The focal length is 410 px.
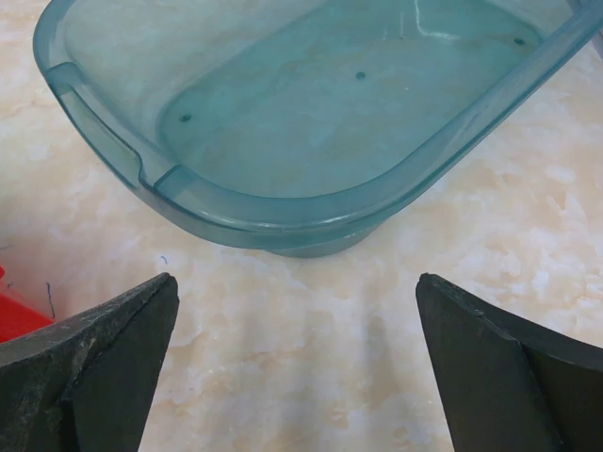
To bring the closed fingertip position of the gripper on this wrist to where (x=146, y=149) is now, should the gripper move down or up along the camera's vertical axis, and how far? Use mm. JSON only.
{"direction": "up", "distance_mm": 55}

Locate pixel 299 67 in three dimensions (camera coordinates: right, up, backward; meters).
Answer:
(-0.002, 0.125, -0.320)

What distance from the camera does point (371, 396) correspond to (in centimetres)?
19.0

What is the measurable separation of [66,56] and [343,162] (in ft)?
0.544

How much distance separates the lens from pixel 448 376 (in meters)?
0.119

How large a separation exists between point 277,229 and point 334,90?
174 millimetres

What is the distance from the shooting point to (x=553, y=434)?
0.069 meters

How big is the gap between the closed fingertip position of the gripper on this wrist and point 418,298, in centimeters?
4.5

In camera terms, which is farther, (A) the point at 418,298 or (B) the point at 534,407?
(A) the point at 418,298

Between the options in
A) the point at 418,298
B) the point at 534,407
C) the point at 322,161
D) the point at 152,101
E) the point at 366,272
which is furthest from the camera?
the point at 152,101

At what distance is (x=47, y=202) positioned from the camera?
0.267 m

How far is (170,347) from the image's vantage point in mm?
210

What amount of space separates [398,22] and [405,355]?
27.9 cm

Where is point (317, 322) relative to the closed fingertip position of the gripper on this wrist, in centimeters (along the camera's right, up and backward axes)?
(0.9, -2.9, -6.2)

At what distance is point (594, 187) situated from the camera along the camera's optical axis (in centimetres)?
24.1

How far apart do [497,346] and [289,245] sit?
10.2cm

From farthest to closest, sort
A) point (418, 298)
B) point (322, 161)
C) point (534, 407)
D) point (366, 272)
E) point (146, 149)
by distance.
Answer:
point (322, 161) > point (366, 272) > point (146, 149) > point (418, 298) > point (534, 407)

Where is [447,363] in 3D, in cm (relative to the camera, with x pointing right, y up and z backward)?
(4.4, -4.1, -12.0)

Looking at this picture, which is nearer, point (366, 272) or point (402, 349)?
point (402, 349)

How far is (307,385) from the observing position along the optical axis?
0.195m

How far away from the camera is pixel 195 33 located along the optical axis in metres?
0.314

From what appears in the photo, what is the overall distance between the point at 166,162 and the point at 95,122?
4.5cm

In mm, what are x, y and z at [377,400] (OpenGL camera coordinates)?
(36, -82, -189)

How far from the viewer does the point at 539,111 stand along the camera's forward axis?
0.277m

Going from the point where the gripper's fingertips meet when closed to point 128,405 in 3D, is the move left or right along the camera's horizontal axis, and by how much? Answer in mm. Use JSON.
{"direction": "left", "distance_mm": 46}

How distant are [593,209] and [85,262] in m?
0.301

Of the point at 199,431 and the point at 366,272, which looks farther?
the point at 366,272
